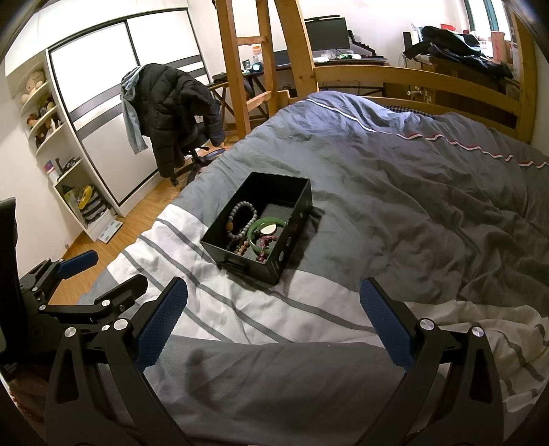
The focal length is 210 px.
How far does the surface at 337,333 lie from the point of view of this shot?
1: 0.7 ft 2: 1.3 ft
1: 0.7 ft
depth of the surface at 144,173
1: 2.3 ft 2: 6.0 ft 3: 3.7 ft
2: 6.0 ft
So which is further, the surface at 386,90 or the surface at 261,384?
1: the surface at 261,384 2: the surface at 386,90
2: the surface at 386,90
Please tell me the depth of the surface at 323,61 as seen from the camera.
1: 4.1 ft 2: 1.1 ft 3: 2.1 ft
1: 4.1 ft
